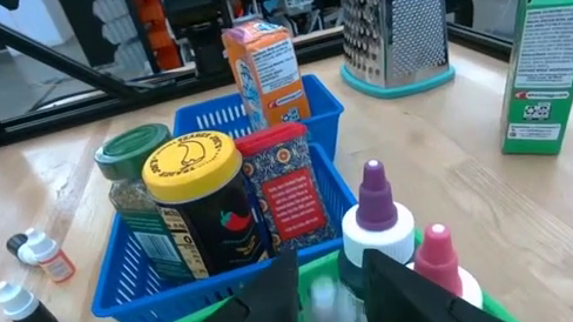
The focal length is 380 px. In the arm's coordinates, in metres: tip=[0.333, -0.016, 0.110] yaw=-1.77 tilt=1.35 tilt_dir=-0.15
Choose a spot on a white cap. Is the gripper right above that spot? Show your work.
White cap: at (17, 301)
Where the gripper would land: below the picture
Gap right in the picture ~ -0.203 m
Gap up in the picture ~ 0.082 m
Picture right, in the arm's axes = (cos(yaw), sin(yaw)) = (cos(-1.77), sin(-1.77)) = (-0.198, -0.980)
Picture up, in the arm's axes = (-sin(yaw), cos(yaw)) = (0.980, -0.198)
Move = gap right * picture right + gap up * picture up = -0.203 * (-0.198, -0.980) + 0.082 * (0.980, -0.198) = (0.121, 0.183) m
New position = tip + move = (0.333, -0.016) + (0.121, 0.183) = (0.454, 0.167) m
Length of the move = sqrt(0.121**2 + 0.183**2) = 0.219 m
Lined up (within 0.02 m)? 0.219 >= 0.02, so no
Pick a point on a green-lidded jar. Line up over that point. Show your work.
Green-lidded jar: at (121, 155)
Where the gripper would land: below the picture
Gap right in the picture ~ -0.106 m
Gap up in the picture ~ 0.106 m
Picture right, in the arm's axes = (cos(yaw), sin(yaw)) = (cos(-1.77), sin(-1.77)) = (-0.198, -0.980)
Picture up, in the arm's axes = (-sin(yaw), cos(yaw)) = (0.980, -0.198)
Move = gap right * picture right + gap up * picture up = -0.106 * (-0.198, -0.980) + 0.106 * (0.980, -0.198) = (0.125, 0.083) m
New position = tip + move = (0.333, -0.016) + (0.125, 0.083) = (0.458, 0.067) m
Length of the move = sqrt(0.125**2 + 0.083**2) = 0.150 m
Lined up to begin with (within 0.02 m)? 0.150 >= 0.02, so no
